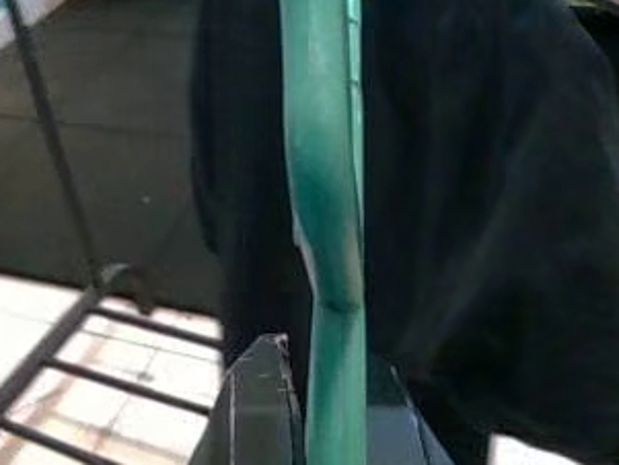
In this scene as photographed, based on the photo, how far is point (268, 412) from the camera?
8.5cm

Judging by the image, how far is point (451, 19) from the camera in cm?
36.7

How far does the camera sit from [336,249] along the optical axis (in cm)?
6.4

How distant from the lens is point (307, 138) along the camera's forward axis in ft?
0.199

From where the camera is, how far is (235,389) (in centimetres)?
9.0

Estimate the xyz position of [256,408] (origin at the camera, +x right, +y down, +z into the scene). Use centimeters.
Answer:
(-0.6, 1.8, 8.5)

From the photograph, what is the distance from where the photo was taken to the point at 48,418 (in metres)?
1.140

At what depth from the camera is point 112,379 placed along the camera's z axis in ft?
3.384

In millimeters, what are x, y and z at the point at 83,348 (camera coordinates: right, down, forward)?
(-347, 178, 1248)

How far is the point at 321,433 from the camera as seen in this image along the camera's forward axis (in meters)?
0.067

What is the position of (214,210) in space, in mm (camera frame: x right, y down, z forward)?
(-68, -15, 590)

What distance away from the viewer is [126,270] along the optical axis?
1.213m
